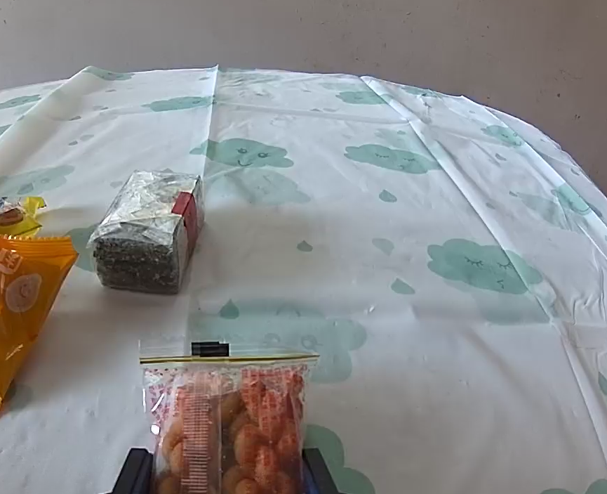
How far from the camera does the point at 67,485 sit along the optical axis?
10.2cm

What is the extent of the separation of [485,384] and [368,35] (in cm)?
110.2

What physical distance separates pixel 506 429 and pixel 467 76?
1206 mm

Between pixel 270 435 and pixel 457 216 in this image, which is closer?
pixel 270 435

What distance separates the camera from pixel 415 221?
0.814 feet

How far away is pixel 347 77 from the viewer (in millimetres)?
509

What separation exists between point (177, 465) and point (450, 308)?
0.461 feet

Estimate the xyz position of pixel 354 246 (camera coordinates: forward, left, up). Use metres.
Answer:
(0.218, -0.026, 0.001)

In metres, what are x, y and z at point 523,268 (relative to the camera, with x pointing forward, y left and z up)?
(0.231, -0.130, -0.005)

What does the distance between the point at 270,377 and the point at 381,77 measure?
3.786 feet

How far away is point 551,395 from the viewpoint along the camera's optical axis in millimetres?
159

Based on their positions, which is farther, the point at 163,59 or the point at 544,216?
the point at 163,59

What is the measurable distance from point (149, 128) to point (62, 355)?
0.744ft

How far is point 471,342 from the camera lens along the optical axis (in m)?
0.177

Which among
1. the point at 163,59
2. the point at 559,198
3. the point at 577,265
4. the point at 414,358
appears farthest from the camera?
the point at 163,59

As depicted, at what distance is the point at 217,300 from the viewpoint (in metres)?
0.174

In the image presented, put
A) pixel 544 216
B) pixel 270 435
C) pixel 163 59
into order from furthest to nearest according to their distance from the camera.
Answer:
pixel 163 59 → pixel 544 216 → pixel 270 435

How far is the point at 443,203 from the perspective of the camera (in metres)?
0.273

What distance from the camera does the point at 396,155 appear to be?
323 mm

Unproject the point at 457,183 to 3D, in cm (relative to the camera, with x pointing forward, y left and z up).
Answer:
(30.4, -11.3, 5.1)

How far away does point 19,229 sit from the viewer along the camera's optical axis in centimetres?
17.4

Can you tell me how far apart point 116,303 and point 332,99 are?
326 millimetres
